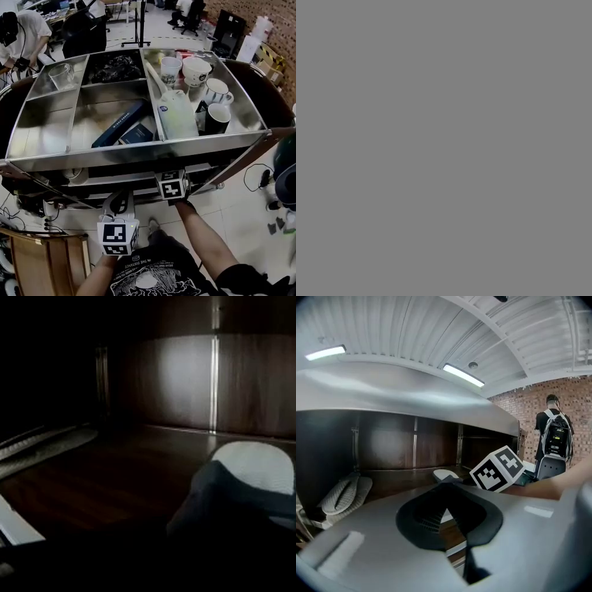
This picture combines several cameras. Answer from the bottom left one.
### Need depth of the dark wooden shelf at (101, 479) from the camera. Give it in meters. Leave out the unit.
0.264

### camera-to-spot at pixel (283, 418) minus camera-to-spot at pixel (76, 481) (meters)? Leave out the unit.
0.060

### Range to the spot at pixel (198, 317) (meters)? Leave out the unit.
0.350

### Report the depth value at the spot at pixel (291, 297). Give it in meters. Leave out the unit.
0.215

